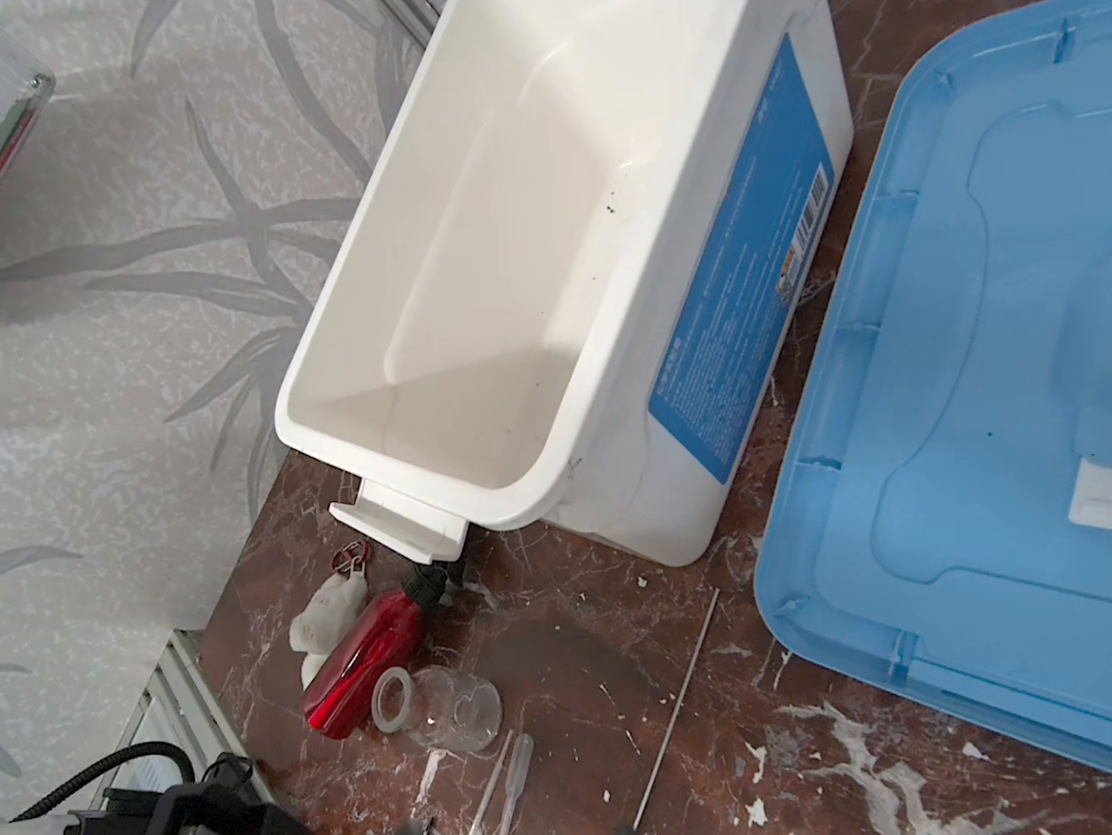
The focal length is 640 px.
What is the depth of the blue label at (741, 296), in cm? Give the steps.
Physical size ≈ 18.1 cm
Edges: (686, 447), (811, 106)
Size in pixels = √((811 − 686)² + (447 − 106)²) = 363 px
Distance = focal length × physical size ÷ size in pixels = 640 × 18.1 ÷ 363 = 31.9 cm
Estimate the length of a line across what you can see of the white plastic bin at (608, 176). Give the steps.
Physical size ≈ 26.2 cm
Edges: (383, 152), (794, 300)
Size in pixels = √((794 − 383)² + (300 − 152)²) = 437 px
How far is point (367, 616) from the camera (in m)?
0.48
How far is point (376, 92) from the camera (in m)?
0.75
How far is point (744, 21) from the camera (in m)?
0.25
